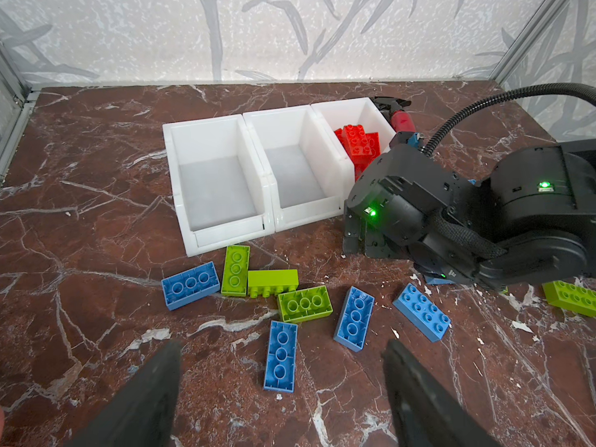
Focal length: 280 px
<question>Is pulling the lime brick at (305, 304) to the left in the photo a way to move it away from the blue brick at (412, 302)?</question>
<answer>yes</answer>
<question>If someone pokes the right side of the blue brick at (412, 302) from the camera's perspective, does it slide closer or farther with respect to the lime brick at (305, 304)?</question>
<answer>closer</answer>
